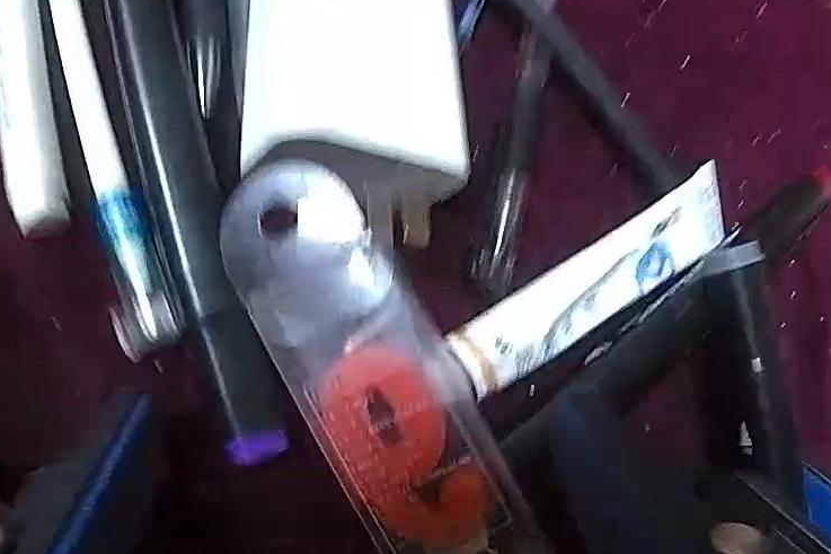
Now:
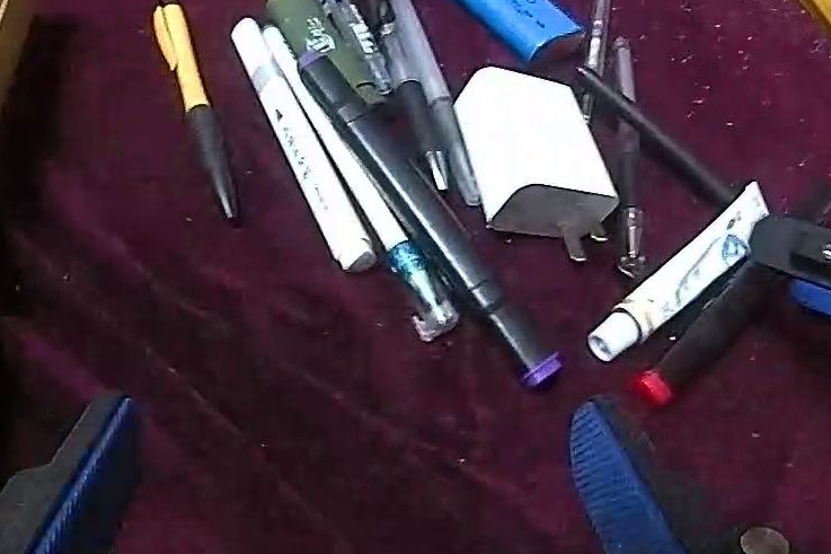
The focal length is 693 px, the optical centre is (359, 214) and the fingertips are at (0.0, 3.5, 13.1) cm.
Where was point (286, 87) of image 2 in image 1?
out of view
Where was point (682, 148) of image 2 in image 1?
[609, 88]
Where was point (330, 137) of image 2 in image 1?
[66, 12]
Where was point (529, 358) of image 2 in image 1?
[239, 421]
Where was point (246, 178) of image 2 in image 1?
out of view
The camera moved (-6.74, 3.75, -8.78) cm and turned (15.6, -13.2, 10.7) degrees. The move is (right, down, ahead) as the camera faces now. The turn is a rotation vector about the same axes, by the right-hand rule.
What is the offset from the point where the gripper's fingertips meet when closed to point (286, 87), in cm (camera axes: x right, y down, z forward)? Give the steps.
Same point in image 1: out of view, so can't triangulate
Estimated depth ≈ 26.7 cm
Right of the camera = (x - centre x) * depth / focal length = (286 - 359) * 26.7 / 693 = -2.8 cm
Down from the camera = (y - centre y) * depth / focal length = (87 - 214) * 26.7 / 693 = -4.9 cm
Offset = (right, down, depth) - fingertips = (-2.8, -4.9, 26.7) - (0.0, 3.5, 13.1) = (-2.8, -8.4, 13.6) cm
Would the fingertips close on that exact spot? no
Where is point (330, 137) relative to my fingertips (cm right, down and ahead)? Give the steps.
Same point in image 1: (66, 12)
Lens distortion: too large to triangulate
Estimated depth ≈ 25.5 cm
Right of the camera = (x - centre x) * depth / focal length = (330 - 359) * 25.5 / 693 = -1.1 cm
Down from the camera = (y - centre y) * depth / focal length = (137 - 214) * 25.5 / 693 = -2.8 cm
Offset = (right, down, depth) - fingertips = (-1.1, -2.8, 25.5) - (0.0, 3.5, 13.1) = (-1.1, -6.3, 12.4) cm
Would the fingertips close on that exact spot? no
